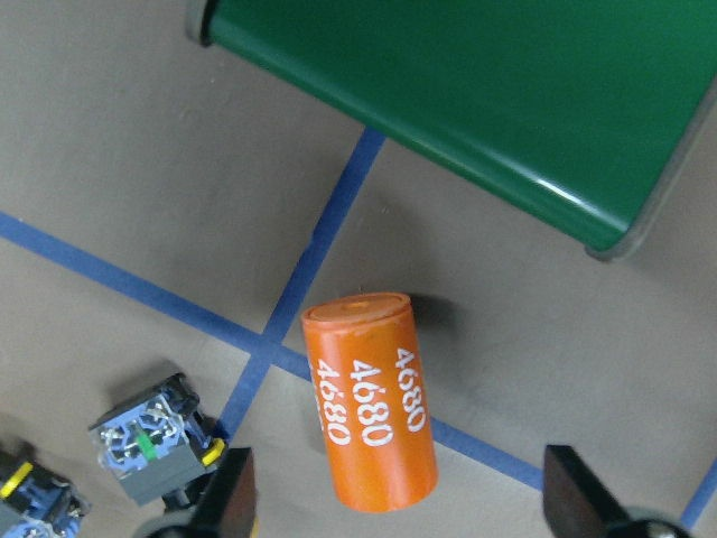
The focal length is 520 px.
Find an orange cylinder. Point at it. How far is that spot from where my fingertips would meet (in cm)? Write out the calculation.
Where the fingertips would meet: at (401, 457), depth ~ 16.0 cm
Orange cylinder: at (362, 342), depth ~ 19.3 cm
Ahead = object depth - fingertip depth = 19.3 - 16.0 = 3.3 cm
Right of the fingertips ~ -1.2 cm
Down from the fingertips ~ -3.1 cm
Straight-line distance = sqrt(ahead**2 + right**2 + down**2) = sqrt(3.3**2 + (-1.2)**2 + (-3.1)**2) = 4.7 cm
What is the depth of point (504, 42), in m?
0.160
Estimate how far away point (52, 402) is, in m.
0.231
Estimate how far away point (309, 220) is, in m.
0.230
